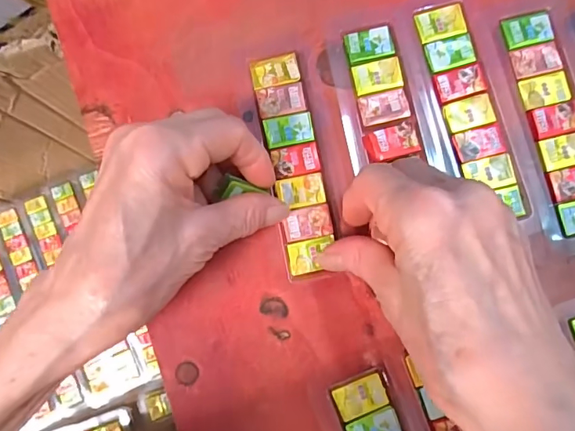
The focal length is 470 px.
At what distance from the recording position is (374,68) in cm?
25.0

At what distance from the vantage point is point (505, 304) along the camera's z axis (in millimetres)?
162

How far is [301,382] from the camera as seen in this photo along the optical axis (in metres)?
0.243

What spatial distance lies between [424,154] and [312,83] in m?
0.072

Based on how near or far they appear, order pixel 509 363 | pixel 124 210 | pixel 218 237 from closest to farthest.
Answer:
1. pixel 509 363
2. pixel 124 210
3. pixel 218 237

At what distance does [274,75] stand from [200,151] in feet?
0.275

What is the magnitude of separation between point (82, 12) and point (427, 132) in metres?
0.204

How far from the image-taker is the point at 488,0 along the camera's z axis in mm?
256

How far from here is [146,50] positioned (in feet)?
0.861

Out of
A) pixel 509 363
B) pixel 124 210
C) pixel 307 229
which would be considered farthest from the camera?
pixel 307 229

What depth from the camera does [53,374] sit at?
0.604ft

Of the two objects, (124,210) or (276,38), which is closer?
(124,210)

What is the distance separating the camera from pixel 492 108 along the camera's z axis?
9.70 inches

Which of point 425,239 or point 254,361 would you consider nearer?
point 425,239

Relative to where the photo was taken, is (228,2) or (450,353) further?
(228,2)

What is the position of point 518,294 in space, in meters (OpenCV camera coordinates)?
(0.082, 0.028, 0.166)

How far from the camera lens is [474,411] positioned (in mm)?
158

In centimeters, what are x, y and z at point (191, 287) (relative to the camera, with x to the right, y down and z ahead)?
(-5.1, 3.8, 24.9)

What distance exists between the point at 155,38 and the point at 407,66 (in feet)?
0.463

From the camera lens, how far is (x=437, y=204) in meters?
0.166

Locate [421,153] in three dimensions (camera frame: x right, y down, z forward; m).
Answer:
(0.070, -0.033, 0.245)

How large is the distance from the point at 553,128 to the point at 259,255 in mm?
167

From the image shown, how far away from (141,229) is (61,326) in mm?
48
